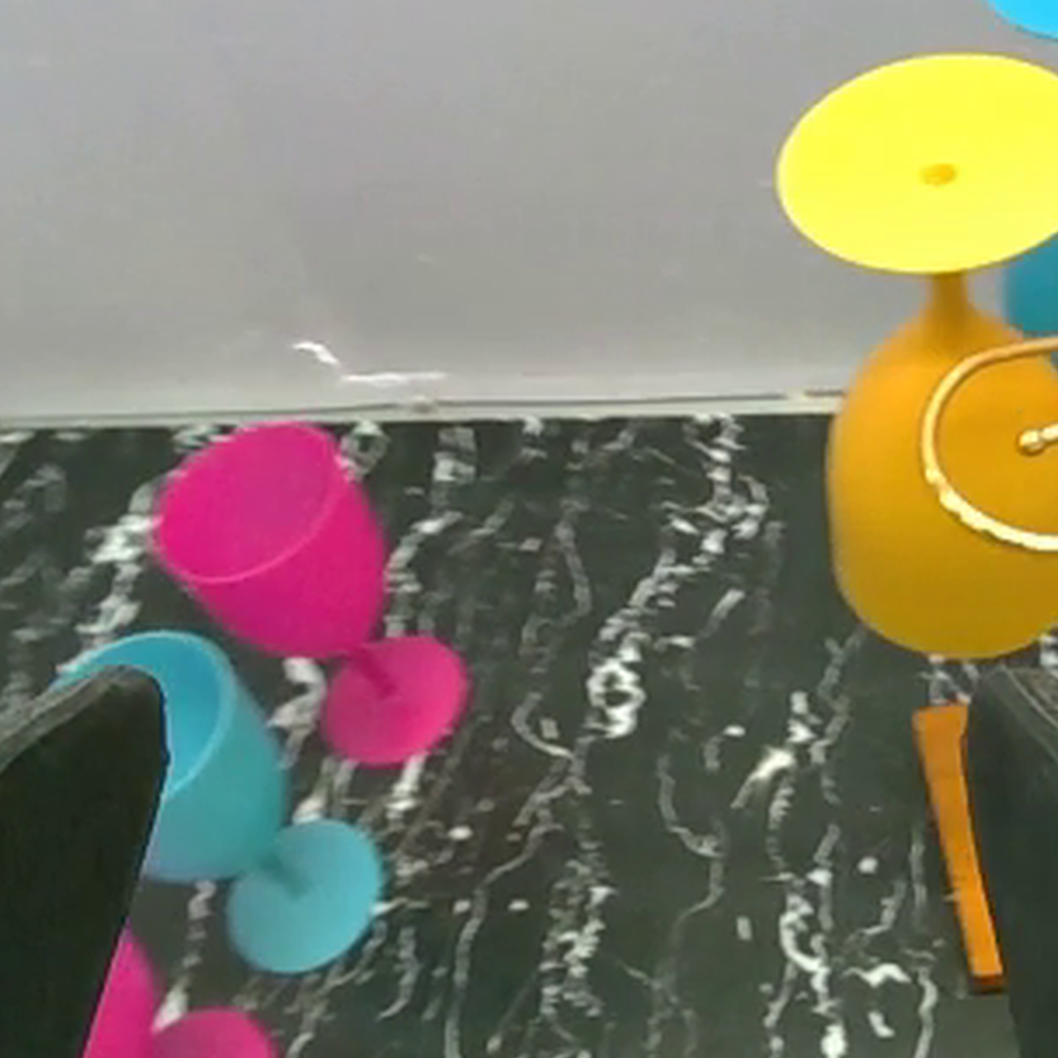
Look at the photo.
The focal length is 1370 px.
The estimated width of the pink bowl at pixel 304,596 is 8 cm.
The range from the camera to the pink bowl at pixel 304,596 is 56 cm.
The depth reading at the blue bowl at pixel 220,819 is 51 cm.
